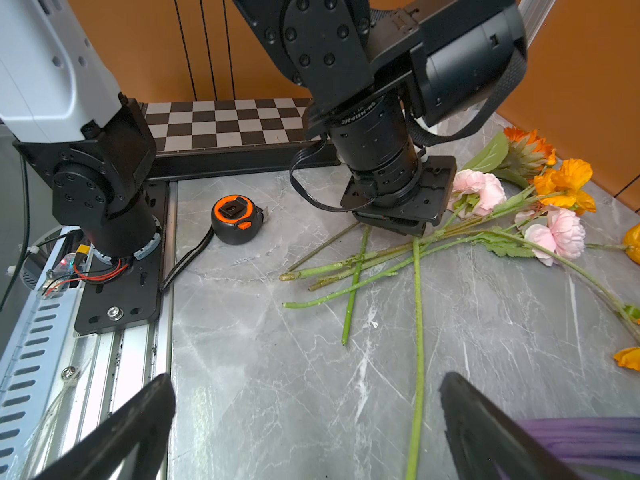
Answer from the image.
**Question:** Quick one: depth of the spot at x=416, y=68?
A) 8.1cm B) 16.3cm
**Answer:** B)

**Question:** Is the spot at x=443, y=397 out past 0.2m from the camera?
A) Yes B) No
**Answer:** B)

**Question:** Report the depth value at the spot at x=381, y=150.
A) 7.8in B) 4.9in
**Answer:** A)

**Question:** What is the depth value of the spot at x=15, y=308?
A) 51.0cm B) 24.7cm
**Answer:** B)

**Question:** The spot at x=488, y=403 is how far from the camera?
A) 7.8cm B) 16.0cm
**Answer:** A)

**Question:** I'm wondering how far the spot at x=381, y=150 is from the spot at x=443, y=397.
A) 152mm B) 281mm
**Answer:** A)

